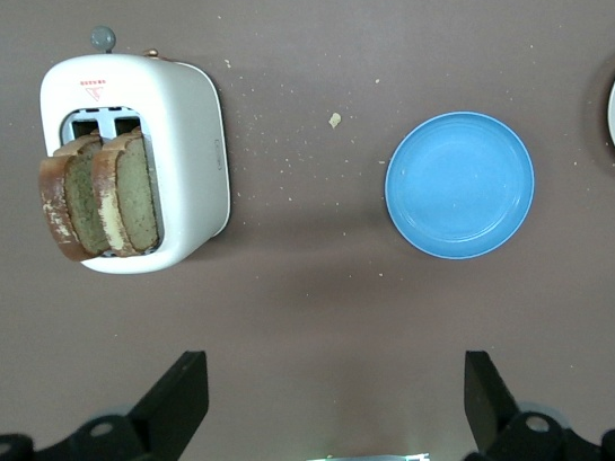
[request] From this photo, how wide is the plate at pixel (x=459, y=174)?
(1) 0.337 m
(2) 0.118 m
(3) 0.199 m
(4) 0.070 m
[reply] 3
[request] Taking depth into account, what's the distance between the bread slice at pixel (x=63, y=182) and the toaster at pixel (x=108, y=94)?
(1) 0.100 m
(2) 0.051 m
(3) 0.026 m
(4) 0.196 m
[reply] 1
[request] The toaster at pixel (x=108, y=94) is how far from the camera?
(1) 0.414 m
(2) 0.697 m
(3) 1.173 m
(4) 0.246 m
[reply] 1
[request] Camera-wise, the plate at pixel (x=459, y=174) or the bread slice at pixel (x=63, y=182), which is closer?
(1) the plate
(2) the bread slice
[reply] 2
